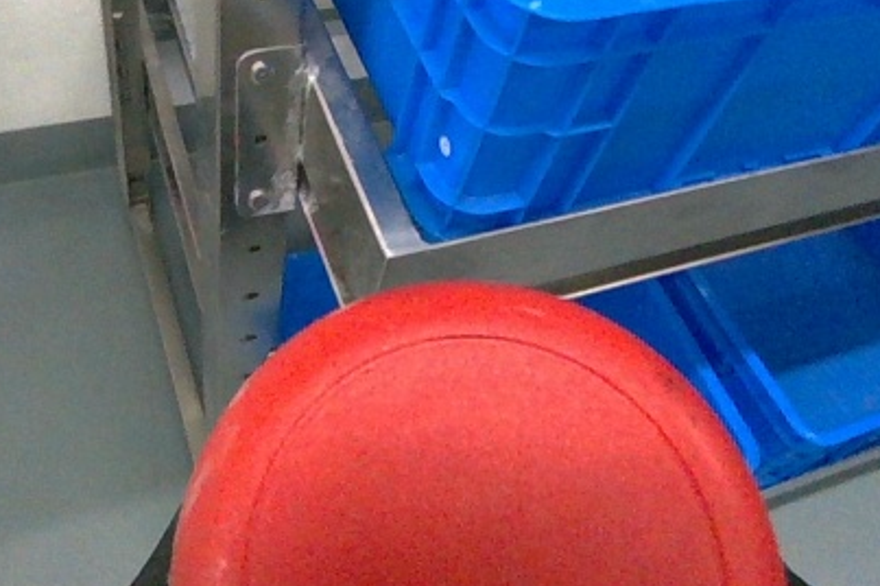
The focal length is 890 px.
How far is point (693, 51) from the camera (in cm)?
40.7
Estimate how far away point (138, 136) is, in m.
1.281
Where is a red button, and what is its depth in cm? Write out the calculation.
Location: (477, 504)
Edge pixels: (191, 484), (756, 484)
Size in the image = 756 - 191 = 565 px
Physical size ≈ 4.3 cm
Distance from the camera = focal length · physical size / size in the image = 890 · 4.3 / 565 = 6.8 cm
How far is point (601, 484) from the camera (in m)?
0.065
